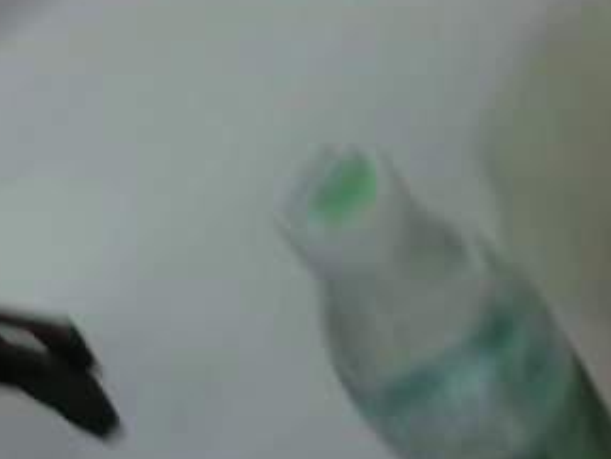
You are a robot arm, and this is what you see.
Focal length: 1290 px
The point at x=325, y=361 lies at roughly 20.3 inches from the camera.
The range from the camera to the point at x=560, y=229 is 18.9 inches.
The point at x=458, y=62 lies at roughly 23.8 inches from the camera.
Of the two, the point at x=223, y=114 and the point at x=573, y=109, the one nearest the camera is the point at x=573, y=109.
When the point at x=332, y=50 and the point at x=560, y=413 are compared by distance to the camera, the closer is the point at x=560, y=413.
